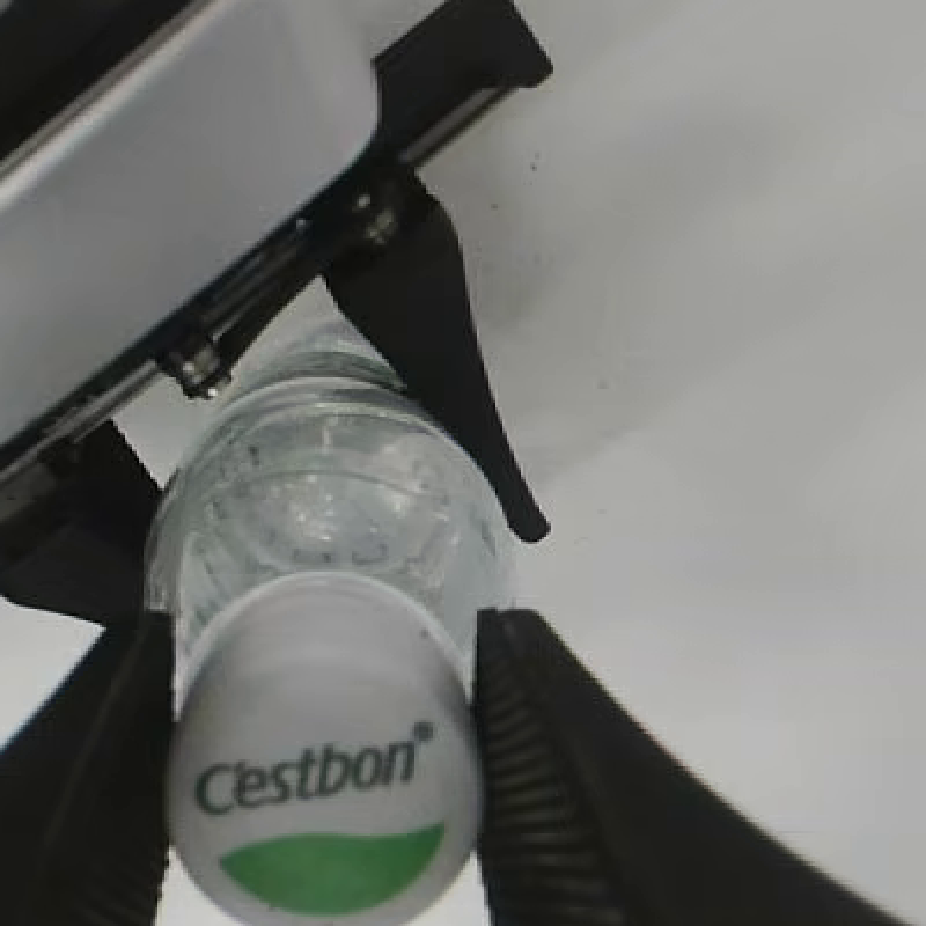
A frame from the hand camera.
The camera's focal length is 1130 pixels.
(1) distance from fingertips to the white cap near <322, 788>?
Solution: About 0.021 m.
